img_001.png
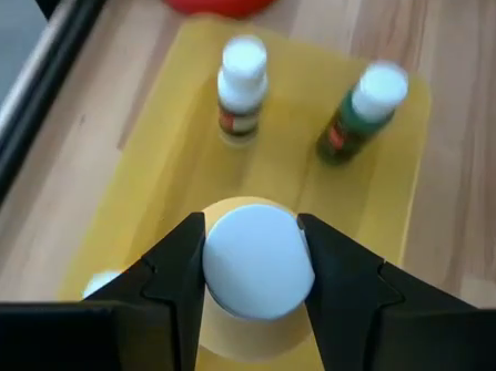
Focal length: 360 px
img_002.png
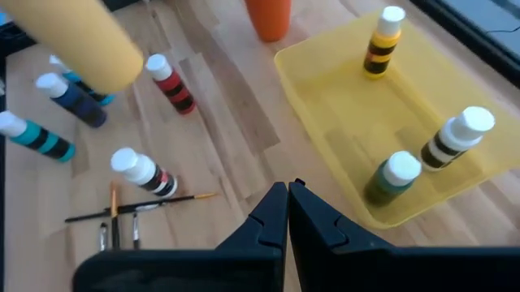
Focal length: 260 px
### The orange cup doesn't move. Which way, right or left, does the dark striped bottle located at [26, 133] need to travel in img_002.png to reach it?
right

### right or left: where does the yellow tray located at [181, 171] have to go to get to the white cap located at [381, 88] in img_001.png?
right

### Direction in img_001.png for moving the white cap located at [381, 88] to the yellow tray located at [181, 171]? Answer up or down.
down

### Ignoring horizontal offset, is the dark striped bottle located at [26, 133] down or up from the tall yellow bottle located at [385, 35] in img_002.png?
down

